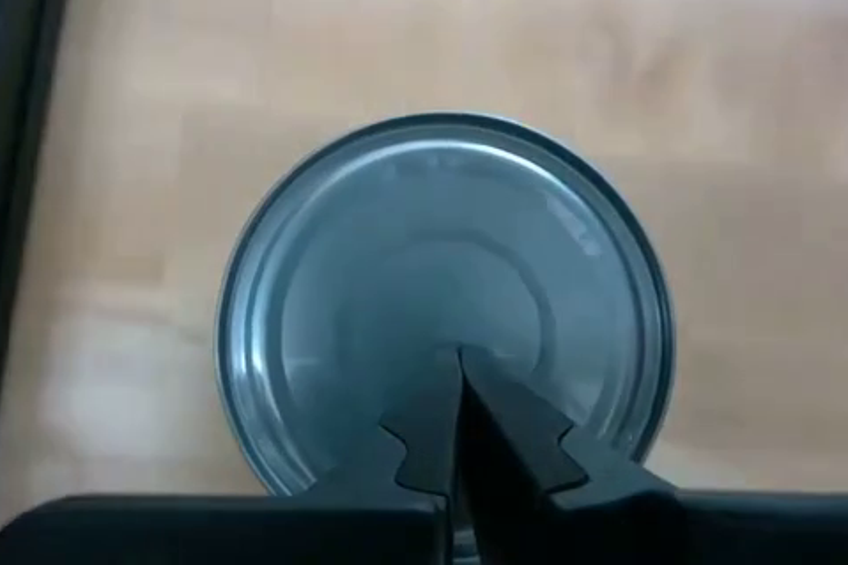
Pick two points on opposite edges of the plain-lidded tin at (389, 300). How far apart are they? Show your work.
Physical size ≈ 9.5 cm
Edges: (216, 319), (658, 271)
Size in the image = √((658 − 216)² + (319 − 271)²) = 445 px
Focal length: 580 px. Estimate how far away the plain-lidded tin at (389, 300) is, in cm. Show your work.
Distance from the camera = focal length × physical size / size in the image = 580 × 9.5 / 445 = 12.4 cm
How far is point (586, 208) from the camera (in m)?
0.124
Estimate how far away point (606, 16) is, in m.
0.131
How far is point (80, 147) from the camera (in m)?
0.131
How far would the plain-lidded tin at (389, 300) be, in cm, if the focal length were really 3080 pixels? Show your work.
Distance from the camera = focal length × physical size / size in the image = 3080 × 9.5 / 445 = 65.8 cm
